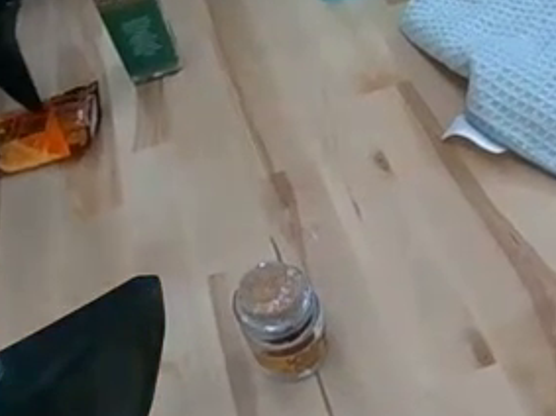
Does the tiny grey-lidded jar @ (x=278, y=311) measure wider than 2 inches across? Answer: No.
